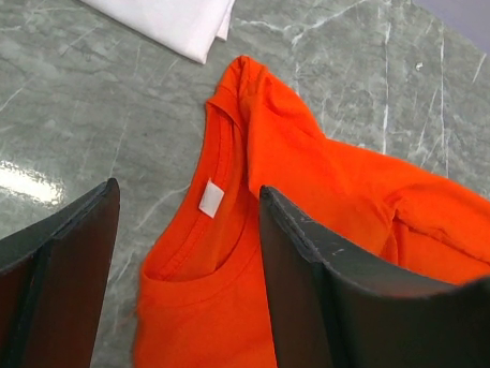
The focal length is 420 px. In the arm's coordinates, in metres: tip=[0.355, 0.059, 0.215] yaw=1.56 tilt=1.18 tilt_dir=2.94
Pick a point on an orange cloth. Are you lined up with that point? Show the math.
Orange cloth: at (204, 337)
Spot straight below the gripper: (87, 225)
Error right in the image ≈ 0.101 m
Error up in the image ≈ -0.086 m
Image right, in the arm's axes = (cos(yaw), sin(yaw)) = (cos(1.56), sin(1.56)) = (0.011, 1.000)
Image up, in the arm's axes = (-sin(yaw), cos(yaw)) = (-1.000, 0.011)
Move = error right × image right + error up × image up = 0.101 × (0.011, 1.000) + (-0.086) × (-1.000, 0.011) = (0.087, 0.100) m
Goal = tip + move = (0.355, 0.059) + (0.087, 0.100) = (0.442, 0.159) m
Length of the move = √(0.087² + 0.100²) = 0.133 m
Lined up (within 0.02 m)? 0.133 ≥ 0.02, so no
